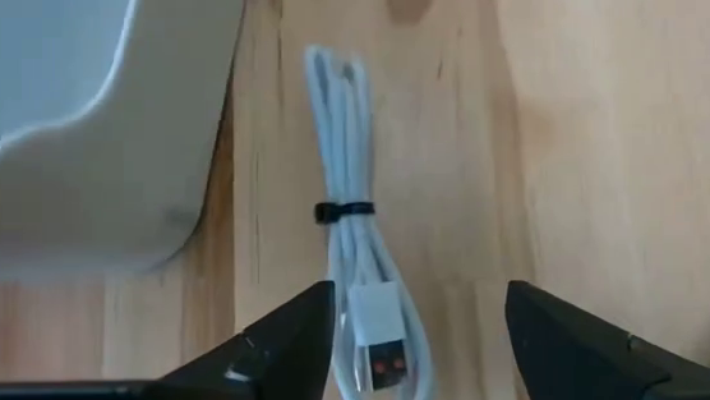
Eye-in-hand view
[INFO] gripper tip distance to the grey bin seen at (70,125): 86mm
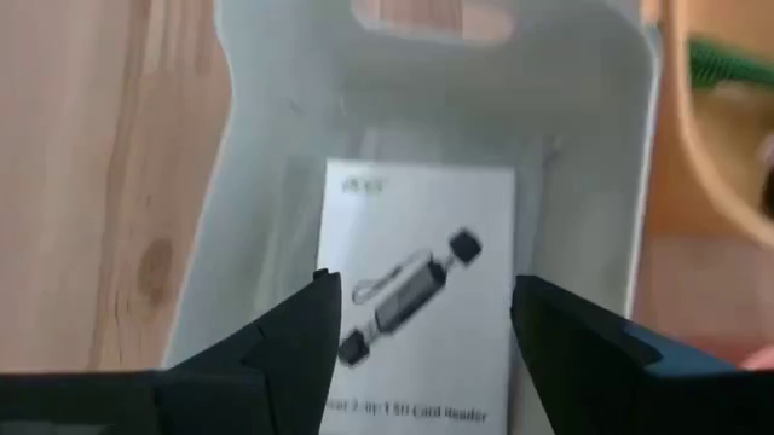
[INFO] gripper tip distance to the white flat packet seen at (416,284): 61mm
